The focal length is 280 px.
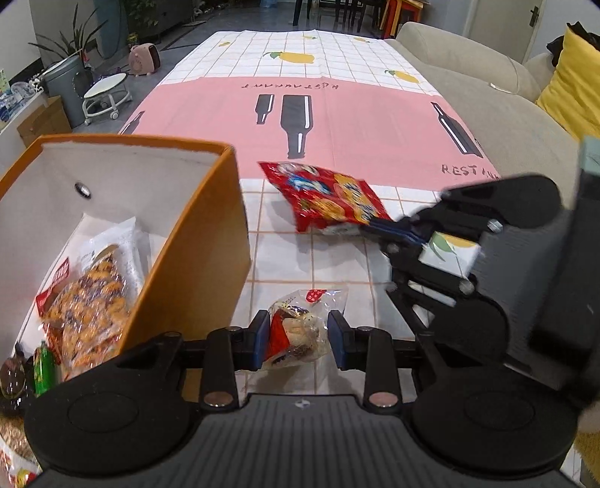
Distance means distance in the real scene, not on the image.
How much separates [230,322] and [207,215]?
0.100 meters

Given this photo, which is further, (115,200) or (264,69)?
(264,69)

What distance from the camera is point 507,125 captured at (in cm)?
44.4

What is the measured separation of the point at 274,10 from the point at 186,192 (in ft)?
14.343

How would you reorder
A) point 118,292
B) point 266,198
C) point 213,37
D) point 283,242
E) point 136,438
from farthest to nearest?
point 213,37 → point 266,198 → point 283,242 → point 118,292 → point 136,438

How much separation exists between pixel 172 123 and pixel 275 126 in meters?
0.156

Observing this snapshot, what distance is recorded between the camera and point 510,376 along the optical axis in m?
0.055

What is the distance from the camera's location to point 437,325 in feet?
0.356

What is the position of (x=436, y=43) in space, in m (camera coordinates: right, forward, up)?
(0.448, 0.668, 0.667)

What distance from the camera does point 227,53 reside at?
54.5cm

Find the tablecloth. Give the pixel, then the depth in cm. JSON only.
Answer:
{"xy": [361, 123], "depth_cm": 36.6}

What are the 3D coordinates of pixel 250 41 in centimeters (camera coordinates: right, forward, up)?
(-13.6, 61.5, 55.6)

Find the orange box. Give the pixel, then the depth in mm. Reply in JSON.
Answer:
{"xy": [210, 240], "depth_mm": 136}

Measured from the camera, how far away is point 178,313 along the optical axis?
4.49 inches

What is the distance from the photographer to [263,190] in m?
0.278

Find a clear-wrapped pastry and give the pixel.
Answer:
[297, 330]

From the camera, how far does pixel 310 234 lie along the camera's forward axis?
0.250m

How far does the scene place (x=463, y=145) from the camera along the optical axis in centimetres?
35.7

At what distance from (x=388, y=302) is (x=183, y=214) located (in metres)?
0.171

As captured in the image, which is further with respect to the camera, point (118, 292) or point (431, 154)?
point (431, 154)
